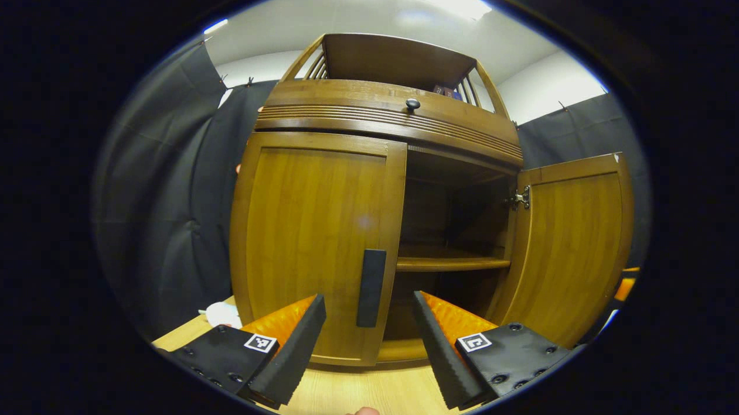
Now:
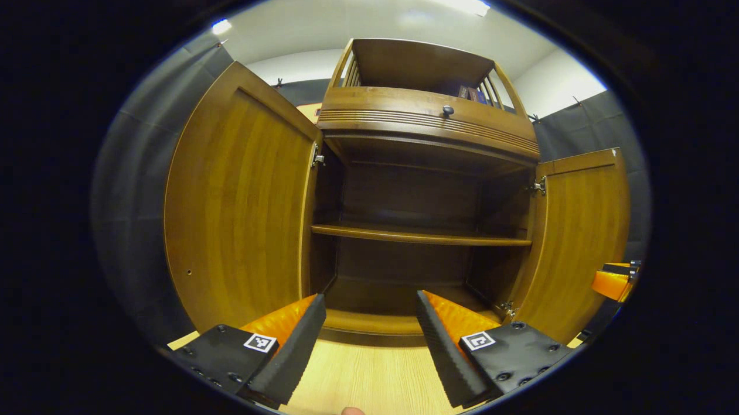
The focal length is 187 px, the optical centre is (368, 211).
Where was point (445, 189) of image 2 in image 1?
[410, 200]
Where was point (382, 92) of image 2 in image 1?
[336, 85]
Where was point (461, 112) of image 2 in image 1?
[431, 108]
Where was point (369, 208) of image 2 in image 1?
hidden
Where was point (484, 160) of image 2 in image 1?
[456, 167]
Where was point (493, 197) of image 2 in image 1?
[465, 209]
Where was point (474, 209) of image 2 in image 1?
[443, 222]
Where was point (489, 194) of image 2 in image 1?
[460, 205]
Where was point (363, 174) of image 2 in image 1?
hidden
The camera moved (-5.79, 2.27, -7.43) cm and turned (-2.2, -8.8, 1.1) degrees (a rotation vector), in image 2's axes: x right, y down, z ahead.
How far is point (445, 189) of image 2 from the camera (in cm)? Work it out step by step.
In image 1: (410, 200)
Lens distortion: small
Corrected for the turn = (410, 200) rotated by (2.2, 8.8, -1.1) degrees = (441, 191)
Shift in x = 441 − 445 = -4 px, too small to triangulate
Estimated depth ≈ 69.1 cm
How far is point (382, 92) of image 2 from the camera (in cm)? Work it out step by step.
In image 1: (336, 85)
Lens distortion: too large to triangulate
Estimated depth ≈ 36.8 cm
